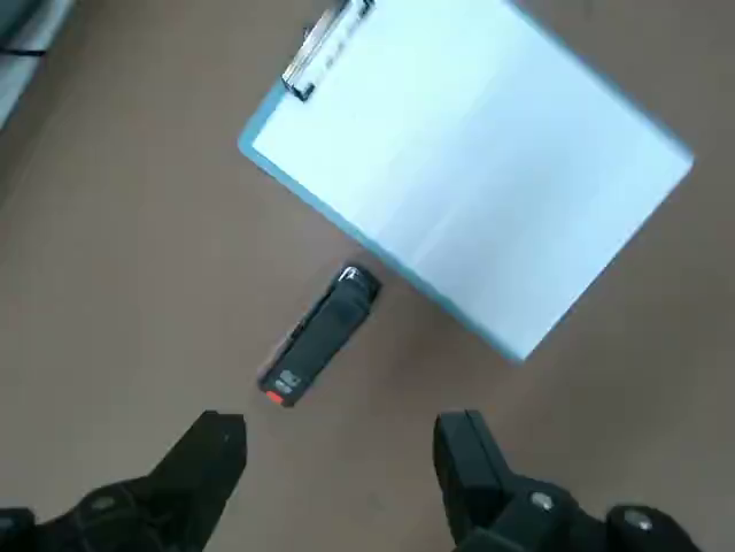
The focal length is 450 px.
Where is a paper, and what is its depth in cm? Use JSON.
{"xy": [470, 161], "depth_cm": 36.3}
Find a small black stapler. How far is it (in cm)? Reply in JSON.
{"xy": [322, 337], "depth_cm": 32.2}
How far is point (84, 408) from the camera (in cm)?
41.0
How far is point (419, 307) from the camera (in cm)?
38.6
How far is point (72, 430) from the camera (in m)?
0.414
